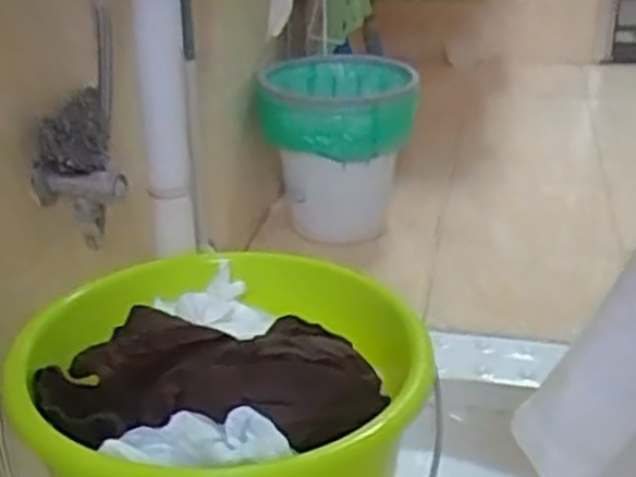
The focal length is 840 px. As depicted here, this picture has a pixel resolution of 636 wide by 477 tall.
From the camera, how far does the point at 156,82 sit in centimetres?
104.4

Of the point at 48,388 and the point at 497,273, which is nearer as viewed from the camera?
the point at 48,388

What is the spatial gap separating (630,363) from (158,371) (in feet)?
1.064

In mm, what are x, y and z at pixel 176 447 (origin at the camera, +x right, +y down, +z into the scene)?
(-96, 141, 567)

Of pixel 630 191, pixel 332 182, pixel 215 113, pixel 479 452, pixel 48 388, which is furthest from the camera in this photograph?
pixel 630 191

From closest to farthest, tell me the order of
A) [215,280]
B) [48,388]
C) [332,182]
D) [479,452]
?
[48,388]
[215,280]
[479,452]
[332,182]

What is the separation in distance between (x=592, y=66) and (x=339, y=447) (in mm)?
1998

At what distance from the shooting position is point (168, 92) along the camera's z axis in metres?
1.074

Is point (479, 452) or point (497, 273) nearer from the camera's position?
point (479, 452)

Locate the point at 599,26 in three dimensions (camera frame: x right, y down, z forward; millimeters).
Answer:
(759, -572, 2300)

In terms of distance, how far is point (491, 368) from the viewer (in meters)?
1.136

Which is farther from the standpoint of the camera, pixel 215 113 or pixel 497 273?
pixel 497 273

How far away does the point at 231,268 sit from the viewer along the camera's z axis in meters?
0.768

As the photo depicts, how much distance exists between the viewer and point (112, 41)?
0.890 m

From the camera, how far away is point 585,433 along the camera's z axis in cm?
56.5

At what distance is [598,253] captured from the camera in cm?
155.5

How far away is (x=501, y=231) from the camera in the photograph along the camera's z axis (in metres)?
1.565

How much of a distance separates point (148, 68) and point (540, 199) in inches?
37.47

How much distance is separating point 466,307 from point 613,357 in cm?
83.9

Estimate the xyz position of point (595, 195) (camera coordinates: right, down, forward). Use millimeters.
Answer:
(568, -88, 1749)

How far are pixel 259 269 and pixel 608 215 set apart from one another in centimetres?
108.8

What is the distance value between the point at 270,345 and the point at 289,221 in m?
0.842

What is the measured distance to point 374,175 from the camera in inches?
57.32
